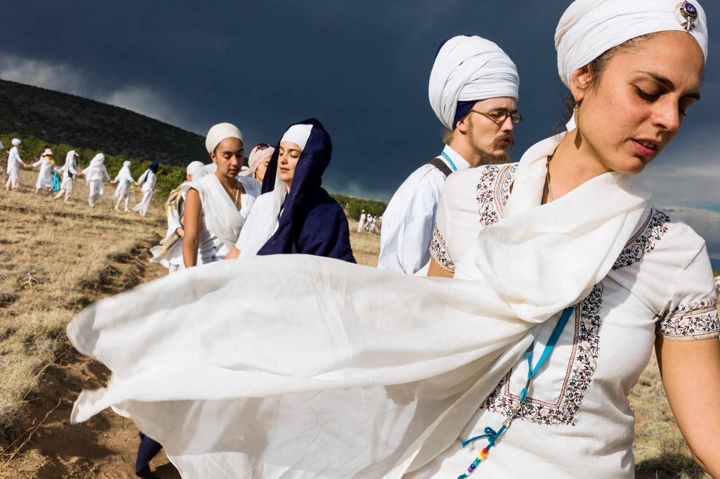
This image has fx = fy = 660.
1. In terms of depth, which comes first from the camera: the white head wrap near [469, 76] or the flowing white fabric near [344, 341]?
The flowing white fabric
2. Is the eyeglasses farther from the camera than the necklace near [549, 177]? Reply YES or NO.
YES
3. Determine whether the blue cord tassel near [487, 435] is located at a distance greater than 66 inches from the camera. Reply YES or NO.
NO
